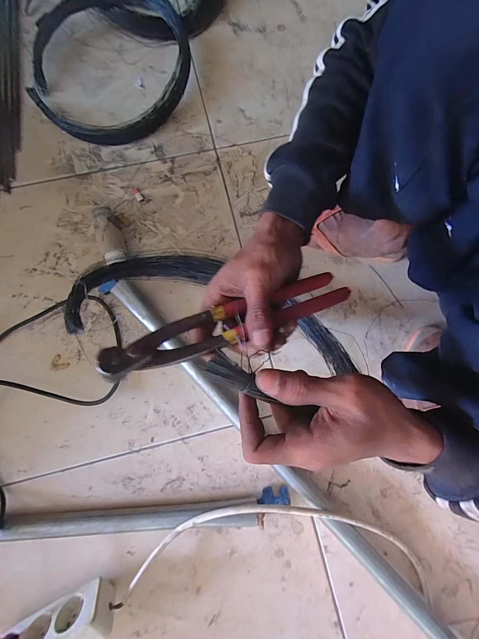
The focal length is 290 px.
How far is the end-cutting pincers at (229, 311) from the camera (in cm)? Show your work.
Opposite edges: (99, 371), (331, 280)
Real span ≈ 21.5 cm
Apparent span = √((331 − 99)² + (371 − 280)²) = 249 px
Distance from the camera = focal length × real span ÷ apparent span = 290 × 21.5 ÷ 249 = 25.0 cm
